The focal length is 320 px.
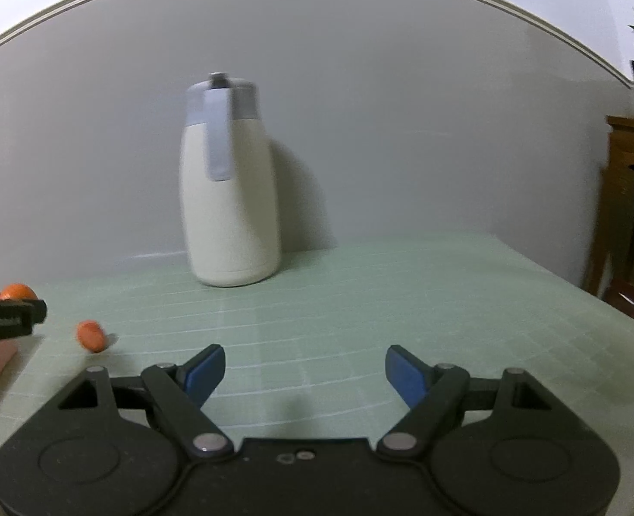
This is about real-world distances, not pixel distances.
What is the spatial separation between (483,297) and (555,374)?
15.2 centimetres

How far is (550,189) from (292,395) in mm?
740

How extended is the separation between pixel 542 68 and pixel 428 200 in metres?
0.47

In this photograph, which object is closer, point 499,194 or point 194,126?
point 194,126

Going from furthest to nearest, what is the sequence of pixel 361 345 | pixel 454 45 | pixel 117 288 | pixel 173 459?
pixel 454 45
pixel 117 288
pixel 361 345
pixel 173 459

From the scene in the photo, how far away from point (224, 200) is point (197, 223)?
5.0 centimetres

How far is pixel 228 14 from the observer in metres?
0.40

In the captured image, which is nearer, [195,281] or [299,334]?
[299,334]

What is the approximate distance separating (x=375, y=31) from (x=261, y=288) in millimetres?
466

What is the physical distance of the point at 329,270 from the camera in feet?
1.48

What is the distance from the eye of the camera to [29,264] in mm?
450

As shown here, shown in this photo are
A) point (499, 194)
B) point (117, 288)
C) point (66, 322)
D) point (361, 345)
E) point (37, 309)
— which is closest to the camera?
point (37, 309)

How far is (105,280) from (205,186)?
256 mm

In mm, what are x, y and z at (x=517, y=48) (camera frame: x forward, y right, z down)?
(488, 441, -463)

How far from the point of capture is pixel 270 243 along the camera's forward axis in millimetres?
417

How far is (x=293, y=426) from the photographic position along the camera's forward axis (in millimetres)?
191

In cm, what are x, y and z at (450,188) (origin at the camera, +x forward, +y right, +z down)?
(55.6, 25.0, -13.2)

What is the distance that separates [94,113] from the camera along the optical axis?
1.335 ft

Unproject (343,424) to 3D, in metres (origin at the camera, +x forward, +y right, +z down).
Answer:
(0.191, 0.018, 0.109)

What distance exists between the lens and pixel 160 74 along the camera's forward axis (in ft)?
1.36

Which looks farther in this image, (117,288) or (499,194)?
(499,194)

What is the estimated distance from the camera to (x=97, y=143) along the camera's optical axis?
42.4cm

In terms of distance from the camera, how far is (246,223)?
382 millimetres
